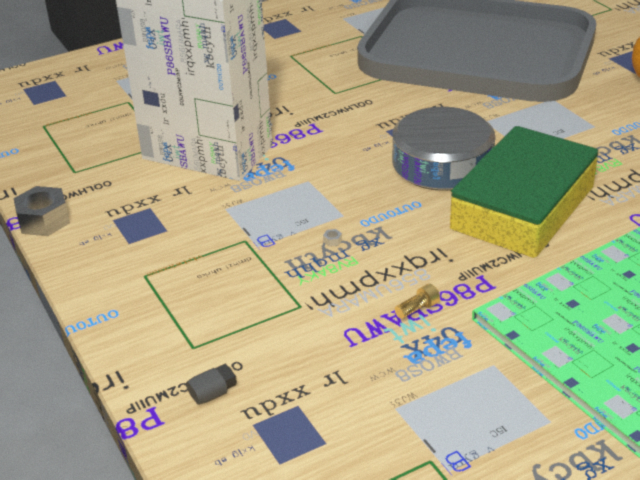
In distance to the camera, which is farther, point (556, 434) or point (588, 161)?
point (588, 161)

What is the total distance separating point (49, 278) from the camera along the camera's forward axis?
77.7 cm

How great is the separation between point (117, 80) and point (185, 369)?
425mm

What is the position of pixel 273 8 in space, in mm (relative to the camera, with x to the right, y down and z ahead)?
(-51, -255, 1145)

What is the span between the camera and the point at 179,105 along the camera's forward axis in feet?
2.79

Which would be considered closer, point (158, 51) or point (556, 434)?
point (556, 434)

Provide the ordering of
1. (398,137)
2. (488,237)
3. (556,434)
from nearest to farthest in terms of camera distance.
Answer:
(556,434), (488,237), (398,137)

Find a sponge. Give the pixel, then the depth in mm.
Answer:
(523, 190), 781 mm

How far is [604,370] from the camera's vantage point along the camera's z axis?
0.66 meters

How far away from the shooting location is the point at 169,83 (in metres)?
0.84

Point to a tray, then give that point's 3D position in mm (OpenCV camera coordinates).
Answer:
[480,47], at (162, -194, 1045)

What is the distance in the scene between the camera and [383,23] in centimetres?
107.5

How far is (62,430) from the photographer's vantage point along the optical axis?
1.69 m

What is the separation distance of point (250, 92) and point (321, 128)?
105 mm

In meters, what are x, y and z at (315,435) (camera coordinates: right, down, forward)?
(-0.003, 0.121, 0.642)

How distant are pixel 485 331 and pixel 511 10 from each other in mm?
499

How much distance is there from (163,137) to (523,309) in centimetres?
34.6

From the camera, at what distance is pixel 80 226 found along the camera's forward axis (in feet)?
2.72

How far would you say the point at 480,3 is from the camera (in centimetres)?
110.4
